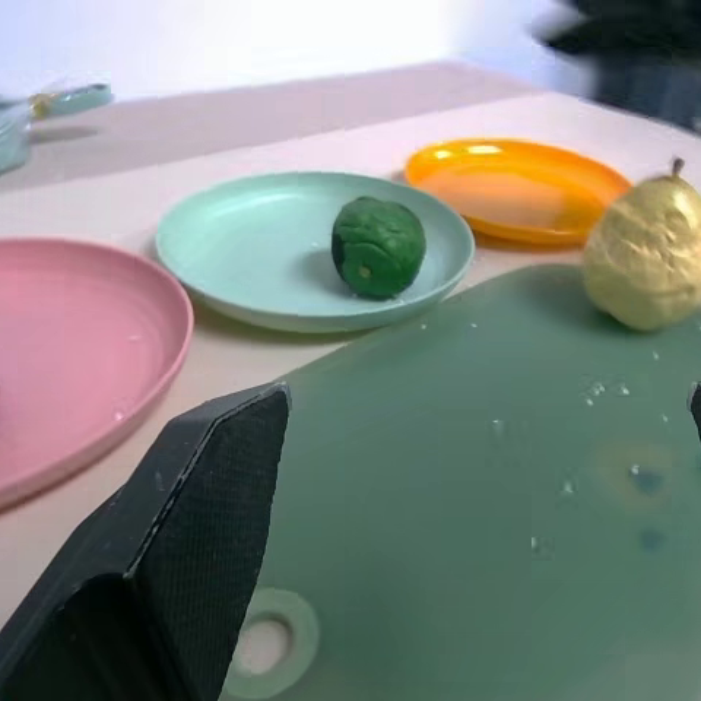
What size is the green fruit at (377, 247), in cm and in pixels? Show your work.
Physical span ≈ 5.5 cm
Opposite edges: (366, 295), (388, 201)
Apparent span = √((388 - 366)² + (295 - 201)²) = 97 px
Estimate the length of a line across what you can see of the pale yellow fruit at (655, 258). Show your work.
Physical span ≈ 7.4 cm
Opposite edges: (617, 200), (690, 313)
Apparent span = √((690 - 617)² + (313 - 200)²) = 135 px
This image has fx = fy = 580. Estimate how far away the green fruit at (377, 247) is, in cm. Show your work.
Depth = focal length × physical span / apparent span = 580 × 5.5 / 97 = 32.9 cm
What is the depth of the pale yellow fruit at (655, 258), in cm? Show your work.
Depth = focal length × physical span / apparent span = 580 × 7.4 / 135 = 31.8 cm
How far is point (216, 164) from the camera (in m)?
0.500
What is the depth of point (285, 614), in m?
0.185
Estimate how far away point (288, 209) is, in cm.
41.3
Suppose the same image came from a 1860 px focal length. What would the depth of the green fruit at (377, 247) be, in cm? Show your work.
Depth = focal length × physical span / apparent span = 1860 × 5.5 / 97 = 105.5 cm
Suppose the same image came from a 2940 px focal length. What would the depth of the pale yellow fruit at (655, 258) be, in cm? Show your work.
Depth = focal length × physical span / apparent span = 2940 × 7.4 / 135 = 161.2 cm
